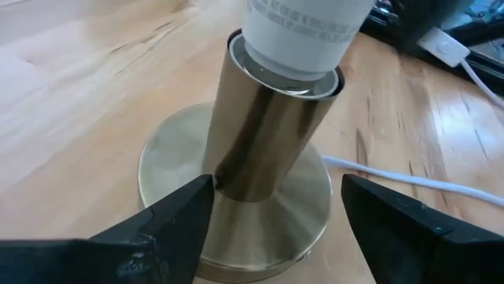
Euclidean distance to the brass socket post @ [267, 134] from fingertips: 1 inch
